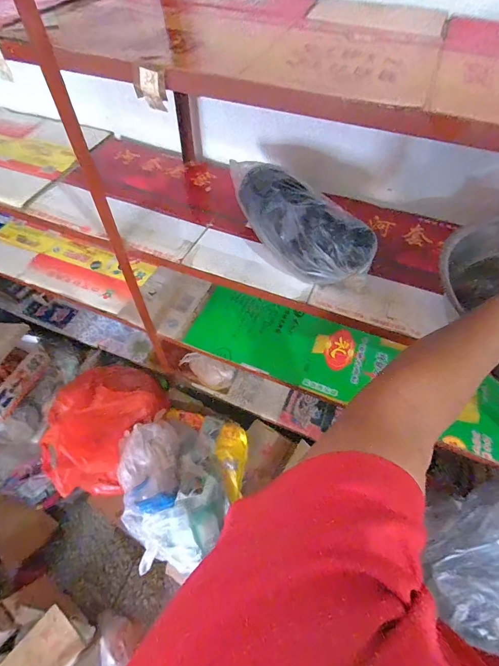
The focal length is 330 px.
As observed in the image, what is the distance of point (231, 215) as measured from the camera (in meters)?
0.681

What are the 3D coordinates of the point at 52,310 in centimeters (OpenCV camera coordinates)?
(-78.0, -9.0, 128.3)

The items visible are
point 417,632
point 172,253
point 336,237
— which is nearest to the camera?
point 417,632

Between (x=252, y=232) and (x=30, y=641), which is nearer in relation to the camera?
(x=252, y=232)

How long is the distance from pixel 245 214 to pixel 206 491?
702mm

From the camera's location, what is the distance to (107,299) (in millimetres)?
914

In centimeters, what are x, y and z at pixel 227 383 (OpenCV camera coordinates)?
(-7.2, 16.5, 107.0)

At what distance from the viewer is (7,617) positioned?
754mm

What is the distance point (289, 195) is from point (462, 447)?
0.643 meters

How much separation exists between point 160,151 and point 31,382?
0.810 meters

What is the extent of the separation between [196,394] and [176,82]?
35.29 inches

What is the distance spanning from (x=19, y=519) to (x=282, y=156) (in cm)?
138.9

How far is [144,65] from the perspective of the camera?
35.8cm

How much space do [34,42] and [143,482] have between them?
82.3 cm

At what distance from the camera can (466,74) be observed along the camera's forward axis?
354 mm

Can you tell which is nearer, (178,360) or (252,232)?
(252,232)

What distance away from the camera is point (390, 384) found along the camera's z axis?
322 millimetres

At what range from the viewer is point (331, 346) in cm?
85.7

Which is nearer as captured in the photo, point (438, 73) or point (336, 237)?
point (438, 73)

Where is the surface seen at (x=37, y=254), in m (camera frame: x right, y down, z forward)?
(-0.669, -0.248, 1.019)

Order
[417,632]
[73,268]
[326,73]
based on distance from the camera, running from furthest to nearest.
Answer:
[73,268]
[326,73]
[417,632]

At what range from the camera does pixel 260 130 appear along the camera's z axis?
709 mm

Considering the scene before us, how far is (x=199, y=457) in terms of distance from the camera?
2.979 feet
